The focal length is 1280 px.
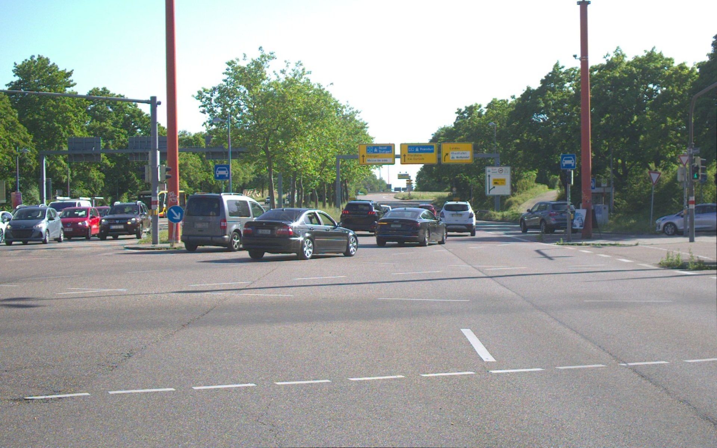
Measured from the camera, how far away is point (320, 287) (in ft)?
75.8

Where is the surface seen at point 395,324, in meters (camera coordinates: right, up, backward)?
(0.50, -1.33, -16.22)

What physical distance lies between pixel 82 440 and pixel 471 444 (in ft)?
8.52

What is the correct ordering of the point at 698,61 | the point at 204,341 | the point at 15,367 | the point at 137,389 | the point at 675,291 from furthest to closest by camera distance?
the point at 698,61
the point at 675,291
the point at 204,341
the point at 15,367
the point at 137,389

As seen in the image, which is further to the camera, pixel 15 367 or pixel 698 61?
pixel 698 61

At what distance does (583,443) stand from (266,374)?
4107 millimetres

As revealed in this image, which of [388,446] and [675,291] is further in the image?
[675,291]

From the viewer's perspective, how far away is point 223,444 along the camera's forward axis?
27.7ft

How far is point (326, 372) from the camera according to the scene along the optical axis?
38.9ft

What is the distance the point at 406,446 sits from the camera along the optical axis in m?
8.26

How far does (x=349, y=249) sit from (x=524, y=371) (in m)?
24.1

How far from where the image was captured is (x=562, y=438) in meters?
8.66

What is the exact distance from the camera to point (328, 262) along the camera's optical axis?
32.1 m

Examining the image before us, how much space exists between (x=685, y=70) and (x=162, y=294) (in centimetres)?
5778

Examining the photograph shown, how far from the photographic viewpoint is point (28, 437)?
867 cm

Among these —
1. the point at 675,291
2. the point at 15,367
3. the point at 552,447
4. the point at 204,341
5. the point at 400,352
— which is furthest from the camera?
the point at 675,291

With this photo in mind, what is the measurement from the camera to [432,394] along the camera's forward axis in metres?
10.6

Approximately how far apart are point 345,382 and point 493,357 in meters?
2.36

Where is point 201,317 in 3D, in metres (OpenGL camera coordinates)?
(-2.07, -1.31, -17.10)

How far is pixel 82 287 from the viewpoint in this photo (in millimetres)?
22803

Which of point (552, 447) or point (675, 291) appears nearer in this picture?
point (552, 447)

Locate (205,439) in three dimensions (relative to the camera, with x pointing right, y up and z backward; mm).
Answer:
(-995, -1453, -8486)

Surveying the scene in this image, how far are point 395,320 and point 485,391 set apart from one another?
19.6 feet
